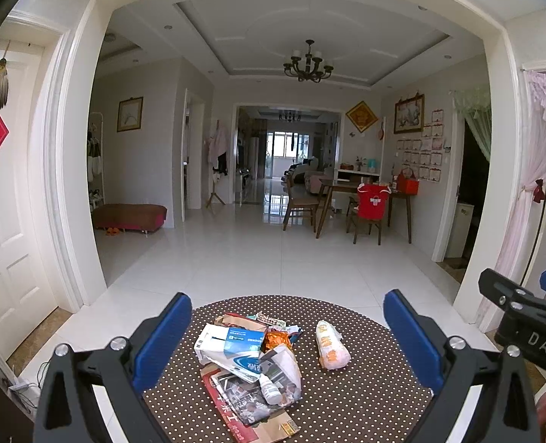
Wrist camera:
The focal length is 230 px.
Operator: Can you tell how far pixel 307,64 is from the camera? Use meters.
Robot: Estimated at 2.564 meters.
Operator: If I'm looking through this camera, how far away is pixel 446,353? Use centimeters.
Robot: About 5.8 centimeters.
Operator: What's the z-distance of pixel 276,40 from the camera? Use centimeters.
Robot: That's 251.6 centimeters.
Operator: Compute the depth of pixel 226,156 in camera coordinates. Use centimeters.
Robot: 446.3 centimeters from the camera.
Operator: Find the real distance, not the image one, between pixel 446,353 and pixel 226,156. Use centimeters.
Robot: roughly 471.3 centimeters
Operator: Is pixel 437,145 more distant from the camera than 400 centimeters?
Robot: no
